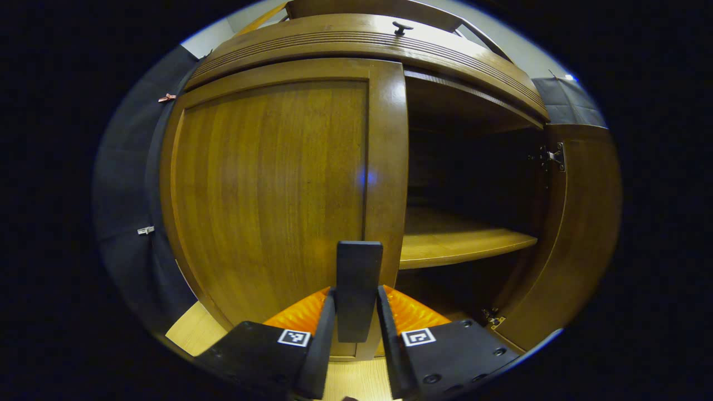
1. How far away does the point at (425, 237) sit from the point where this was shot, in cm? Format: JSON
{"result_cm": 24.5}
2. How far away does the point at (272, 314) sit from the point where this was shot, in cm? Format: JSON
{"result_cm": 16.5}
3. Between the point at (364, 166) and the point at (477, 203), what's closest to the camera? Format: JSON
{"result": "point at (364, 166)"}
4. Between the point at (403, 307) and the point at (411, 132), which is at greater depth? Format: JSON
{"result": "point at (411, 132)"}
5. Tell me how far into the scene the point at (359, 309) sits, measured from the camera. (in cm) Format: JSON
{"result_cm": 12.0}
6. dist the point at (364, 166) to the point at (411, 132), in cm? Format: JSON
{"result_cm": 43.1}
